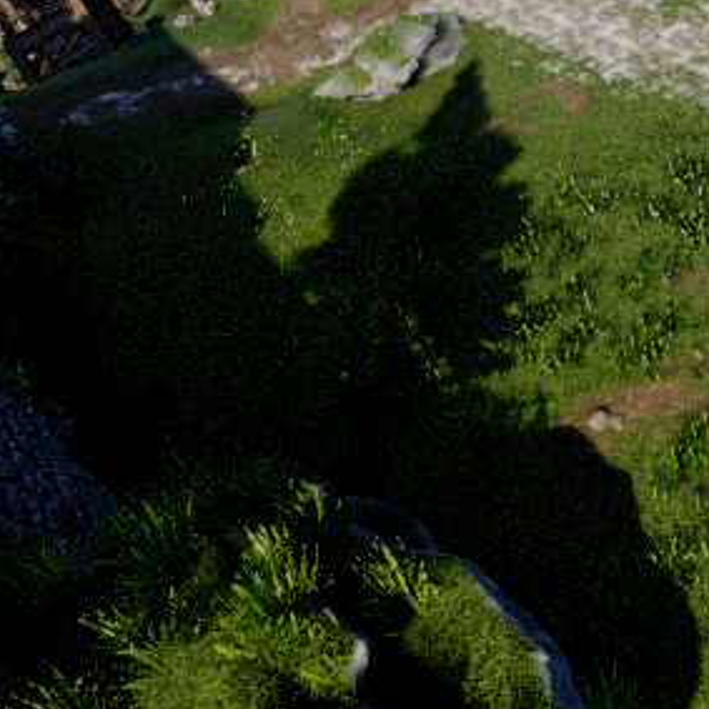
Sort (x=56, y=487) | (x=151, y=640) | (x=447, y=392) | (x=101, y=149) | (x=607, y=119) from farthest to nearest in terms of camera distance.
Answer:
(x=101, y=149), (x=607, y=119), (x=447, y=392), (x=56, y=487), (x=151, y=640)

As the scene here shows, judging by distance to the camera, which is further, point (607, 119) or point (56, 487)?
point (607, 119)

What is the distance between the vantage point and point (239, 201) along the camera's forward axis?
18323 mm

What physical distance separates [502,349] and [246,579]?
6.97 meters

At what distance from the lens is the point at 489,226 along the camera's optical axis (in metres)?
15.5

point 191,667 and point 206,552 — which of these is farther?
point 206,552

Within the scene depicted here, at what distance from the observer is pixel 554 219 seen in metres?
14.7

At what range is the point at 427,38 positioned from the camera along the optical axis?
830 inches

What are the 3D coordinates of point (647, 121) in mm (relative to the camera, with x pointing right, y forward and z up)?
(5876, 15462, 4607)

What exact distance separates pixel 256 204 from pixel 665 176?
28.5ft

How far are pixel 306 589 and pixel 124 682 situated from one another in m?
1.77

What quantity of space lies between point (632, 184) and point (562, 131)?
2.82 meters

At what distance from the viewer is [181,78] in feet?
88.1

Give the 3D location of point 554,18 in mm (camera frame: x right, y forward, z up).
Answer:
(5224, 20259, 8555)

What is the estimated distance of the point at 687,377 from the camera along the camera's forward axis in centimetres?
1087

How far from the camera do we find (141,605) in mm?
7630

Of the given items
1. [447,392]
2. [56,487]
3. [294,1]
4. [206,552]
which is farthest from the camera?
[294,1]

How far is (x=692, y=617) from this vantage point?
8.62m

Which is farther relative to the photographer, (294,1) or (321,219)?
(294,1)

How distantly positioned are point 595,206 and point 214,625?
10.6 m

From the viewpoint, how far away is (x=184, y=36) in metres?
29.6

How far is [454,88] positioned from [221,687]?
16.9 metres

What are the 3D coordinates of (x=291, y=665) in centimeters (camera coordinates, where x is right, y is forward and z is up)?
(-45, 631, -244)
